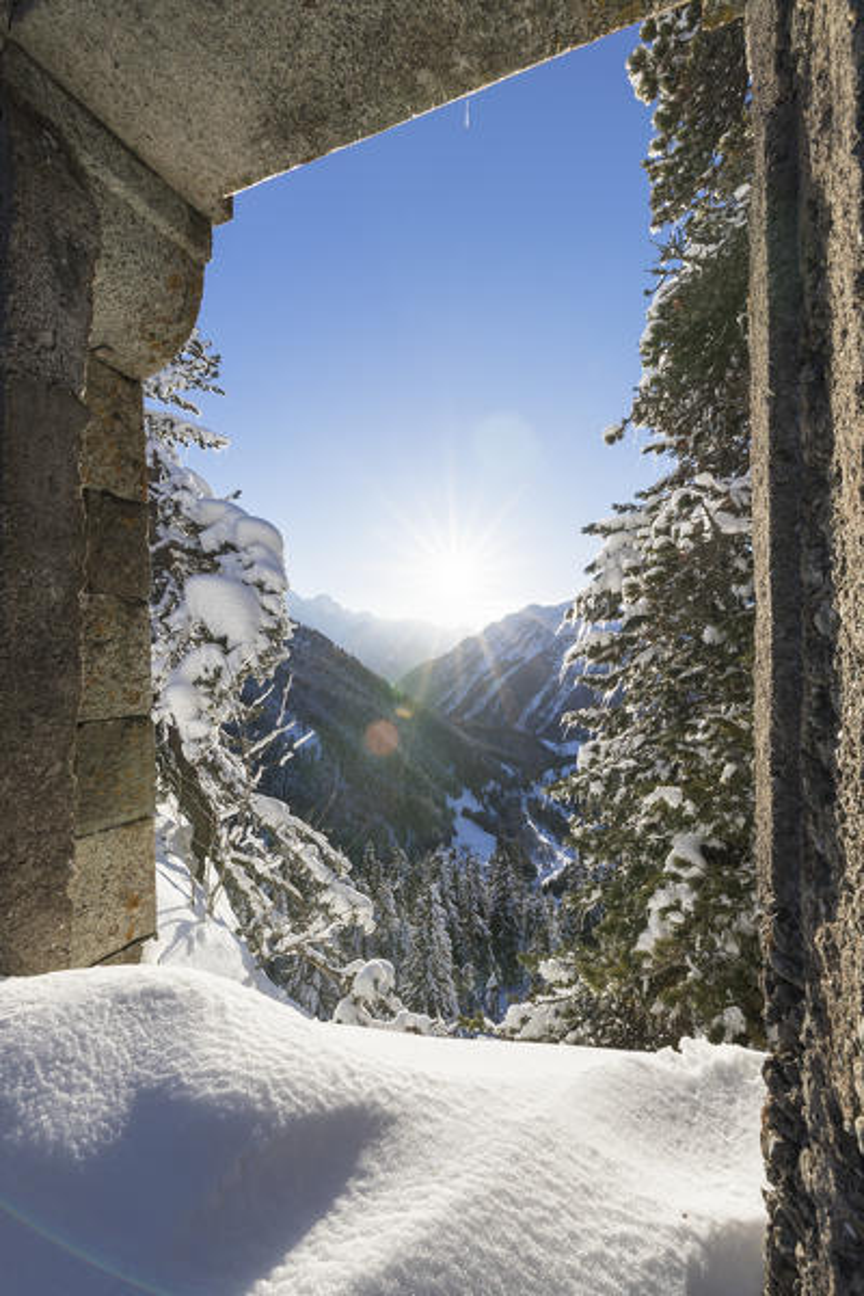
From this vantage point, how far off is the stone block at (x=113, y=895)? 2.34 m.
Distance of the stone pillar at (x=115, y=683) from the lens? 2.42 m.
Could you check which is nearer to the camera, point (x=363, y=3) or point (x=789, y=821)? Point (x=789, y=821).
